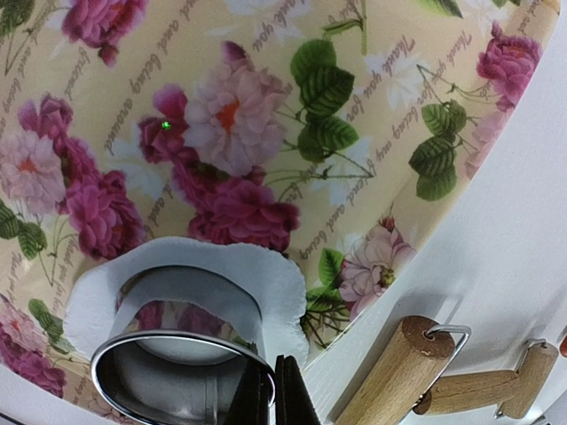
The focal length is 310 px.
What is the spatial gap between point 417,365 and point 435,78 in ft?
0.369

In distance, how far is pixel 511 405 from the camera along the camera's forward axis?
6.03 inches

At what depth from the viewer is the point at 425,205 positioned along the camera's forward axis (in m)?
0.097

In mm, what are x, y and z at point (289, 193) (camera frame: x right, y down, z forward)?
(2, -6, 97)

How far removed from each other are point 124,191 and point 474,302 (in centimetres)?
17.0

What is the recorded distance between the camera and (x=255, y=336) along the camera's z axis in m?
0.089

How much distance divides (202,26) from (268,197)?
0.056 meters

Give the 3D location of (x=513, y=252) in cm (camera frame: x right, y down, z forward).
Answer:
(12.0, 2.1, 12.8)

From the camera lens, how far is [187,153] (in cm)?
8.7

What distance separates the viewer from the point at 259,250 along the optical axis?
0.332ft

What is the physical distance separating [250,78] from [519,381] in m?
0.248

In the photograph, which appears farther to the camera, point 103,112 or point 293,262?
point 293,262

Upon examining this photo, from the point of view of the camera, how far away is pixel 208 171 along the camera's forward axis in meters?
0.090

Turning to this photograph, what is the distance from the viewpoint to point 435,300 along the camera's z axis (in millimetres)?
131

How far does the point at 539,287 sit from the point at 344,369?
0.138m

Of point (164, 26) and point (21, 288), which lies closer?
point (164, 26)

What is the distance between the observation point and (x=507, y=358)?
17.4 centimetres

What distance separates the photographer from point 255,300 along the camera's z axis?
0.104 metres

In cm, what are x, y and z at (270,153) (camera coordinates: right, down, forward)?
(-0.4, -1.8, 9.0)

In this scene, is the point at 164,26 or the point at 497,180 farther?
the point at 497,180

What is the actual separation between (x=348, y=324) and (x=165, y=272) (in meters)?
0.068
